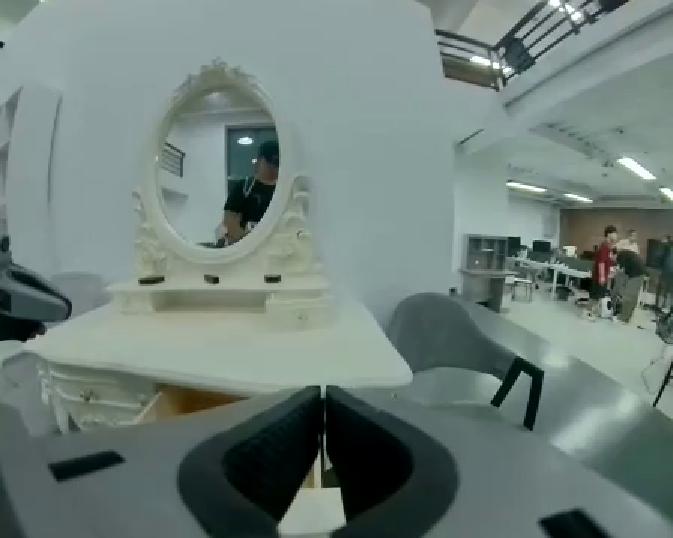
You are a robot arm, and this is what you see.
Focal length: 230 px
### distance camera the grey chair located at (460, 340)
It's 727 millimetres away.

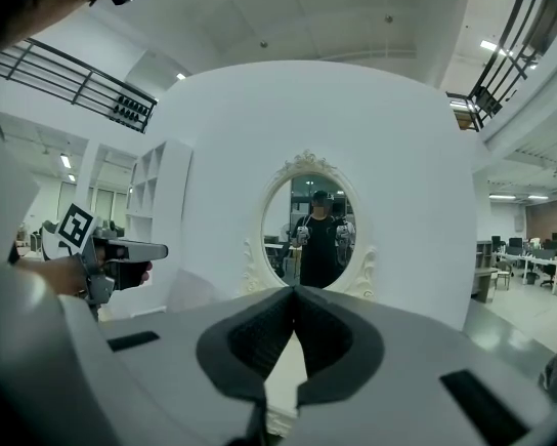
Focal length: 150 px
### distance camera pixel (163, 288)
It's 1009 millimetres away.

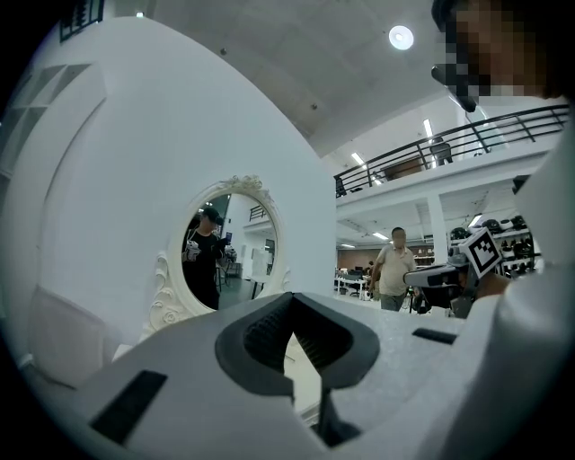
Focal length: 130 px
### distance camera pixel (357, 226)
It's 4127 millimetres away.

